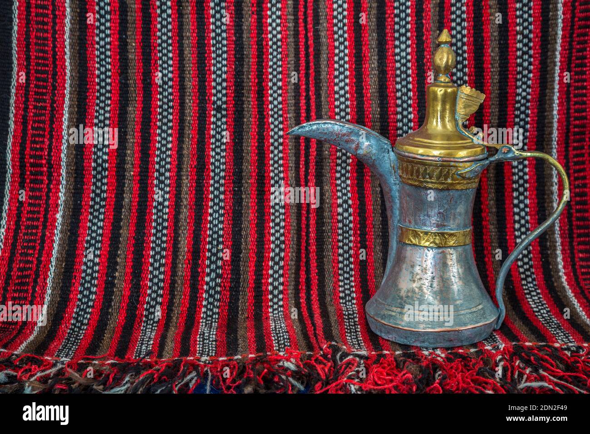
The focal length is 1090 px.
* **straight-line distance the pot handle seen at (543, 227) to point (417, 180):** 13.2 cm.
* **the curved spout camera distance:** 107.2 cm.
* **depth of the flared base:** 104.9 cm.
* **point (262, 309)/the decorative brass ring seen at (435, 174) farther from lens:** Point (262, 309).
